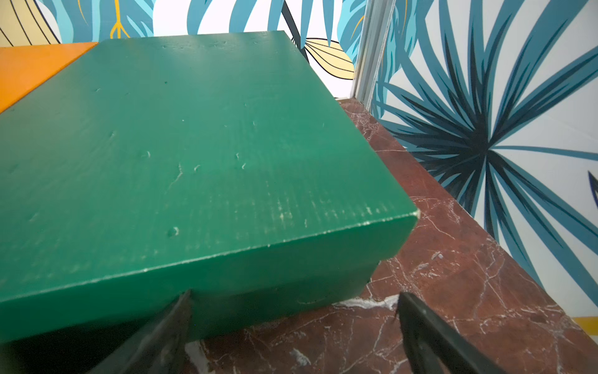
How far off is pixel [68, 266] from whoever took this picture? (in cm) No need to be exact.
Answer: 8
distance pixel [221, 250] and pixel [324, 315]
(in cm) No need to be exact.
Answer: 13
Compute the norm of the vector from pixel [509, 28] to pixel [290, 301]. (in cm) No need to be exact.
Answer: 32
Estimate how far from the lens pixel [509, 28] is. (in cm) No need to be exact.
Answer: 21
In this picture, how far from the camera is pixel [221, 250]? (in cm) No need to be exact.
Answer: 8
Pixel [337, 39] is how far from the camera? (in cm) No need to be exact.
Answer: 40
